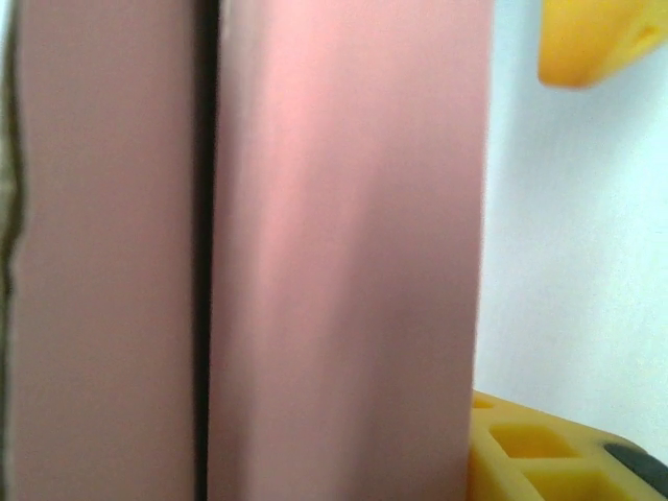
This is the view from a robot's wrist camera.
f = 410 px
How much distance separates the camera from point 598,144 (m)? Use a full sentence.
The distance between the lens and point 598,144 is 0.177 m.

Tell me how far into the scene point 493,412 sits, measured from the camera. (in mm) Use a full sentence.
In this image, the depth of point 493,412 is roughly 74 mm.

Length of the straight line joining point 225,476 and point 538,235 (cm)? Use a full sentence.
Point 225,476 and point 538,235 are 17.9 cm apart.

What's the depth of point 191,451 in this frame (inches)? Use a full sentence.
Looking through the camera, point 191,451 is about 2.4 in away.

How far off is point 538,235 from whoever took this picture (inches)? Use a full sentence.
The depth of point 538,235 is 7.5 in.

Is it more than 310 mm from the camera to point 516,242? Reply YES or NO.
NO

